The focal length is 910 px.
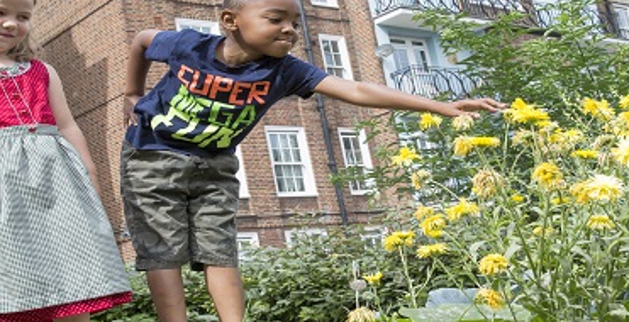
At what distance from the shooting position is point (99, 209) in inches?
111

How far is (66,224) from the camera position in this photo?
8.73 ft

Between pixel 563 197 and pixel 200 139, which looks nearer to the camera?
pixel 563 197

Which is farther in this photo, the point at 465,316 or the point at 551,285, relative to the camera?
the point at 465,316

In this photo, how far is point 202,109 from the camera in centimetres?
312

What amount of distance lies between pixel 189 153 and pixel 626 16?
102 ft

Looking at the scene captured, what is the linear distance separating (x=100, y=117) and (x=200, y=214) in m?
17.2

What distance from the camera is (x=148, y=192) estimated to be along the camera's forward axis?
10.3ft

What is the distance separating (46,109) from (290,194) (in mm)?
17252

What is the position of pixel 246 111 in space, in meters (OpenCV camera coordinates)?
(-0.23, -0.17, 3.19)

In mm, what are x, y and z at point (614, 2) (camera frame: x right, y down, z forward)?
(10530, -5566, 31326)

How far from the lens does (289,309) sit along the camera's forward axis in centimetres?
521

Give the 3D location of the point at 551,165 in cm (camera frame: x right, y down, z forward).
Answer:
(63, 1, 238)

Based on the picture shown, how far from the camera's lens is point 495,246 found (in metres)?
2.63

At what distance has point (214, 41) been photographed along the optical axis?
3.25m

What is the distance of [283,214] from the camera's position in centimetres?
1976

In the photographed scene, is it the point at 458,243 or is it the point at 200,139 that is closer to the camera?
the point at 458,243

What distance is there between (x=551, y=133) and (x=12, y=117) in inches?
67.5

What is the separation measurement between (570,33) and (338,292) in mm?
4061

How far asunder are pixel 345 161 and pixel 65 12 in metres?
7.22

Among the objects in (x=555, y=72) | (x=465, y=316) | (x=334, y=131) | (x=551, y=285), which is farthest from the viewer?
(x=334, y=131)

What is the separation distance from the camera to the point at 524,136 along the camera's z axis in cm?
282

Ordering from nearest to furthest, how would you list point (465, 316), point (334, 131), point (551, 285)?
point (551, 285), point (465, 316), point (334, 131)
